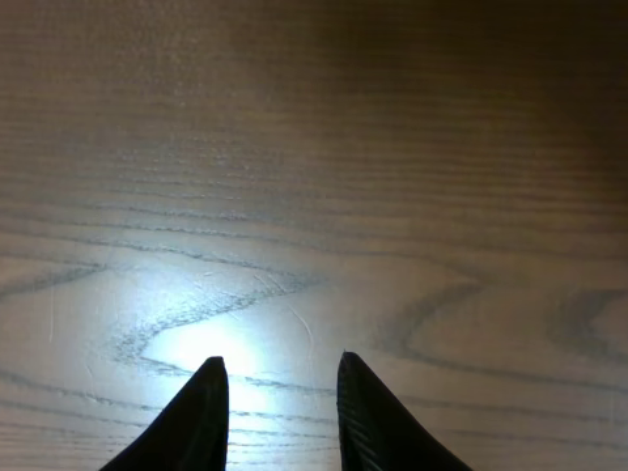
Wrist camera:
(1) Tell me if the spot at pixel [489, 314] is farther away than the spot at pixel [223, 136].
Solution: Yes
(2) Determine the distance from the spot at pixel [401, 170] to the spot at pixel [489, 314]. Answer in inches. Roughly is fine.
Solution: The actual distance between the spot at pixel [401, 170] and the spot at pixel [489, 314] is close to 4 inches.
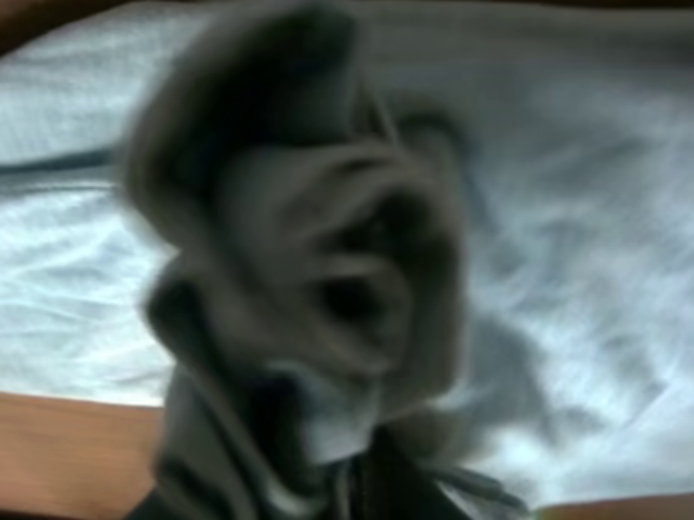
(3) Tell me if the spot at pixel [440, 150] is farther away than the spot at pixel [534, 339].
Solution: No
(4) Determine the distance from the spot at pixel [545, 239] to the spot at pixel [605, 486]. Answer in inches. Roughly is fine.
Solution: The actual distance between the spot at pixel [545, 239] and the spot at pixel [605, 486] is close to 5 inches.
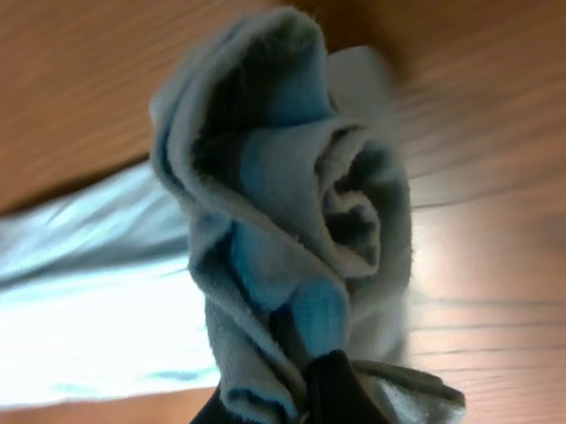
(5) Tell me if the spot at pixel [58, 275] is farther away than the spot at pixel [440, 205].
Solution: Yes
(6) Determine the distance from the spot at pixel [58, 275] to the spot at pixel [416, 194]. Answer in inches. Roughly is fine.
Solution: The actual distance between the spot at pixel [58, 275] and the spot at pixel [416, 194] is close to 8 inches.
